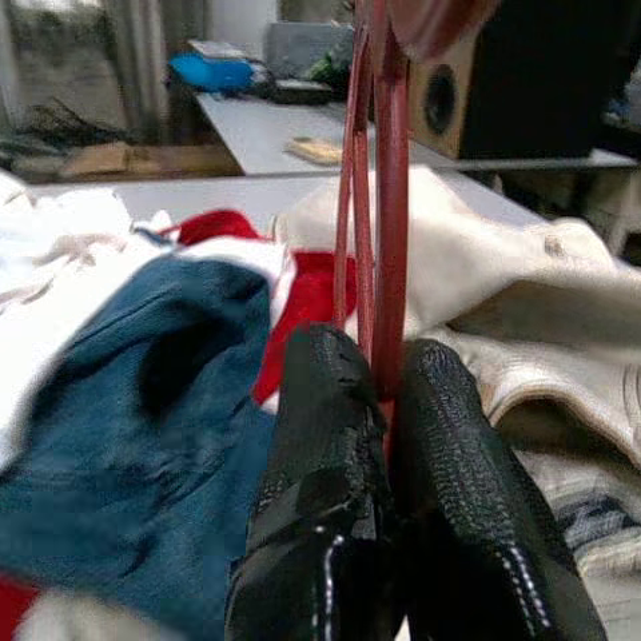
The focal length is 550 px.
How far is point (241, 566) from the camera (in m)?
0.059
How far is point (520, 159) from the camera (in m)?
0.872
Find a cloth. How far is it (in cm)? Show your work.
Pixel: (122, 506)
Opposite edges: (74, 589), (177, 253)
Apparent size = sqrt((177 - 74)^2 + (589 - 253)^2) = 351 px
Real size: about 10.8 cm
Depth = focal length * real size / apparent size = 550 * 10.8 / 351 = 16.9 cm
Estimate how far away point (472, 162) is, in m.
0.850
